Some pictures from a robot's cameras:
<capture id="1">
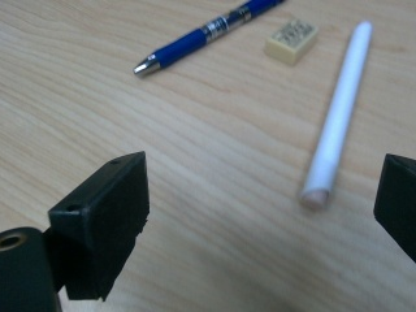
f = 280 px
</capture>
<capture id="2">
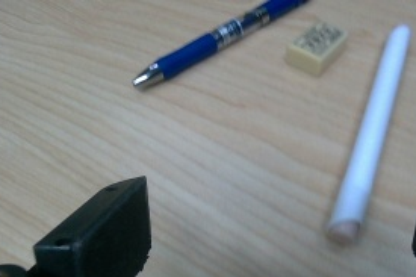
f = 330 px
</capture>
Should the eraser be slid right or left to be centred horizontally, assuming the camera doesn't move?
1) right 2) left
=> 2)
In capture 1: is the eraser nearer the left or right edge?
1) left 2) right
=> 2)
